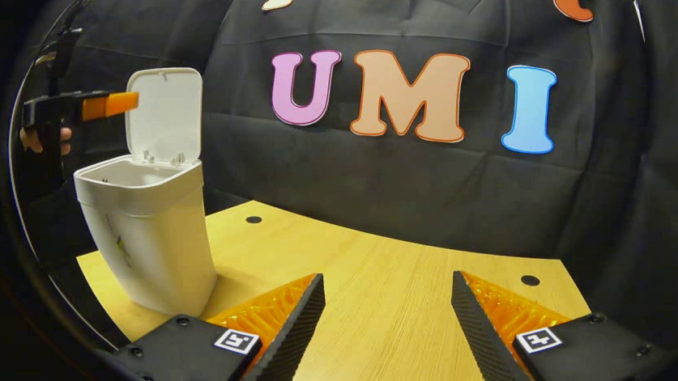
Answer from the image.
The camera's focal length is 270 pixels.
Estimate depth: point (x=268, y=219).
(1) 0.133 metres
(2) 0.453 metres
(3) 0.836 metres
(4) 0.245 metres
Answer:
(3)
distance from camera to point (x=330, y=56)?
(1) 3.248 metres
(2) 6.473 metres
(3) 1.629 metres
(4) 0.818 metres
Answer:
(4)
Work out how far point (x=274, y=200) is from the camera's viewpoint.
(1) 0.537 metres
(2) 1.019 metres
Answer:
(2)
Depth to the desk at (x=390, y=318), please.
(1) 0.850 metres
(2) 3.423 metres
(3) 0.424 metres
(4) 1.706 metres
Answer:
(3)
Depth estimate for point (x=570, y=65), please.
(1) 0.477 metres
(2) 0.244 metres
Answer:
(1)
